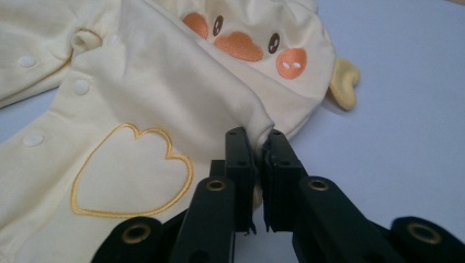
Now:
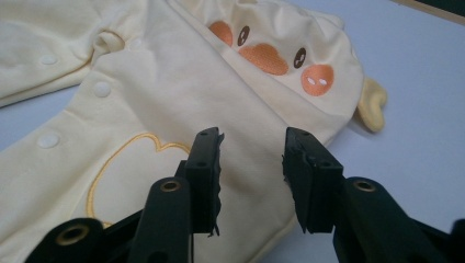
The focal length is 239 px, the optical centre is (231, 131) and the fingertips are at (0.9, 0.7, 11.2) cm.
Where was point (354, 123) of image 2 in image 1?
[328, 101]
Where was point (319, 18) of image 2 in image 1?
[291, 2]
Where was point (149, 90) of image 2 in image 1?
[126, 85]
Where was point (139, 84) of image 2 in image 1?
[117, 80]
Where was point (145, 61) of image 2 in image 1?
[118, 56]
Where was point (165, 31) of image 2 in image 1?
[138, 24]
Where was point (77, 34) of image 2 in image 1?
[53, 33]
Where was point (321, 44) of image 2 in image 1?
[294, 28]
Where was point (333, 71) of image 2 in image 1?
[306, 54]
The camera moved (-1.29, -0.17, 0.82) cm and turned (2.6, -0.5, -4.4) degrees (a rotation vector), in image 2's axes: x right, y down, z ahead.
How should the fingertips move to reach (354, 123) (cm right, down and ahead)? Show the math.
Same point in image 1: (328, 101)
Lens distortion: small
Corrected for the turn = (328, 101) rotated by (-2.6, 0.5, 4.4) degrees = (332, 119)
Disparity in x = 332 − 354 = -22 px
Pixels from centre = 332 − 231 = 101 px
Depth = (focal length × move right − pixels from centre × move ahead) / disparity = (239 × (-1.29) − 101 × 0.82) / (-22) = (-308.31 − 82.82) / (-22) = -391.13 / (-22) = 17.8 cm
Right of the camera = (x − centre x) × depth / focal length = (354 − 231) × 17.8 / 239 = 9.2 cm
Down from the camera = (y − centre y) × depth / focal length = (123 − 131) × 17.8 / 239 = -0.6 cm
Offset = (right, down, depth) − fingertips = (9.2, -0.6, 17.8) − (0.9, 0.7, 11.2) = (8.3, -1.3, 6.6) cm
If I closed now, would that point be between the fingertips? no
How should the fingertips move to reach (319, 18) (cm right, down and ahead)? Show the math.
Same point in image 1: (291, 2)
Lens distortion: small
Corrected for the turn = (291, 2) rotated by (-2.6, 0.5, 4.4) degrees = (301, 20)
Disparity in x = 301 − 319 = -18 px
Pixels from centre = 301 − 231 = 70 px
Depth = (focal length × move right − pixels from centre × move ahead) / disparity = (239 × (-1.29) − 70 × 0.82) / (-18) = (-308.31 − 57.4) / (-18) = -365.71 / (-18) = 20.3 cm
Right of the camera = (x − centre x) × depth / focal length = (319 − 231) × 20.3 / 239 = 7.5 cm
Down from the camera = (y − centre y) × depth / focal length = (18 − 131) × 20.3 / 239 = -9.6 cm
Offset = (right, down, depth) − fingertips = (7.5, -9.6, 20.3) − (0.9, 0.7, 11.2) = (6.6, -10.3, 9.1) cm
If I closed now, would that point be between the fingertips? no
